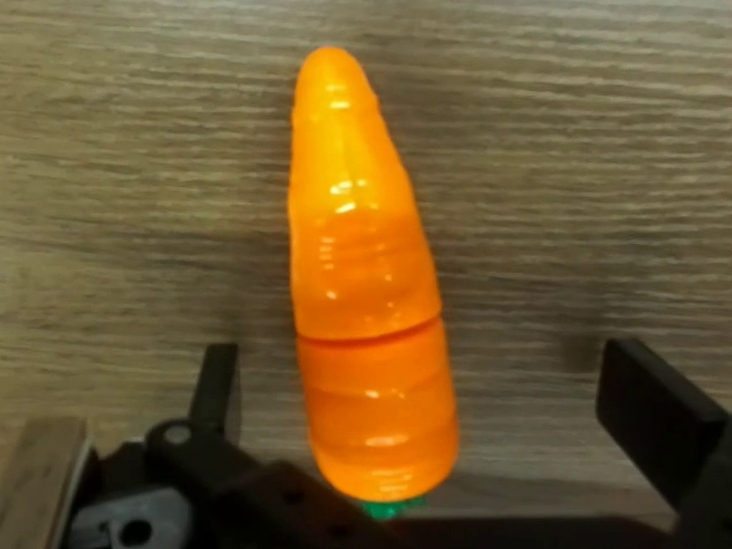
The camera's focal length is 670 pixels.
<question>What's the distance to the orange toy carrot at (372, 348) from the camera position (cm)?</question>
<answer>13.8 cm</answer>
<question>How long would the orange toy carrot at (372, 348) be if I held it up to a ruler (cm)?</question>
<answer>9.9 cm</answer>
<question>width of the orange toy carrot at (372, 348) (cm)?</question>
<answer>3.1 cm</answer>
